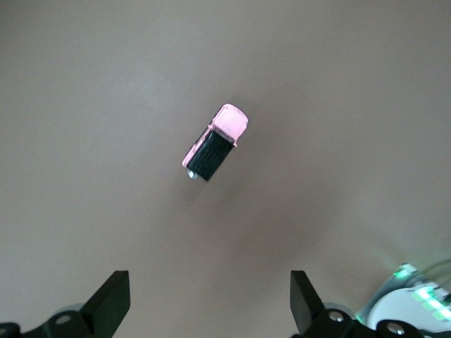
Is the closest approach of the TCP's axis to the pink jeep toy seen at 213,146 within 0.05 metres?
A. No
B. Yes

A. No

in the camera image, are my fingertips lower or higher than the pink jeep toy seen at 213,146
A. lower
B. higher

A. lower

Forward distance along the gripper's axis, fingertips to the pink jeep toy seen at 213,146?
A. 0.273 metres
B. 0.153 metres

A. 0.273 metres

